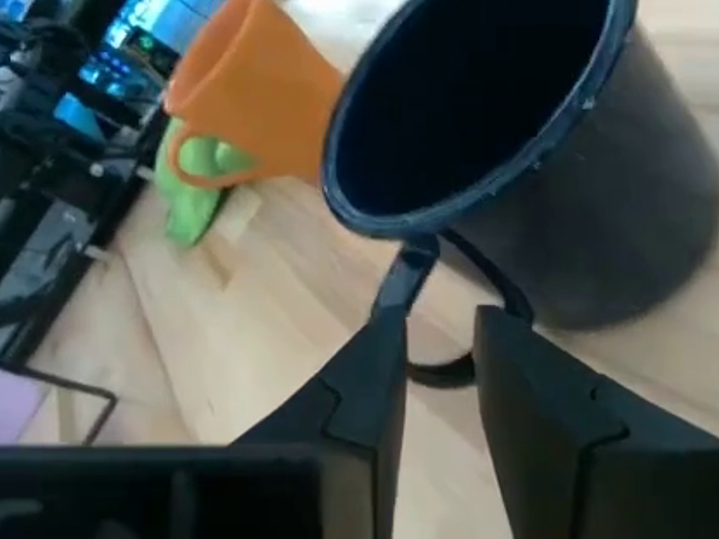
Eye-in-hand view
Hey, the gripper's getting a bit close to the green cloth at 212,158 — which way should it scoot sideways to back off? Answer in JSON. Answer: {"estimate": "right"}
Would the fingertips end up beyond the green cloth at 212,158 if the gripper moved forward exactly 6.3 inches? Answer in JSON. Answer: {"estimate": false}
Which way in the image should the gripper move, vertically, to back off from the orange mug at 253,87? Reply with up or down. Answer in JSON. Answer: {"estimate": "down"}
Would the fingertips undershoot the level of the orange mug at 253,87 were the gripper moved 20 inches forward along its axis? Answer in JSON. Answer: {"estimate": false}
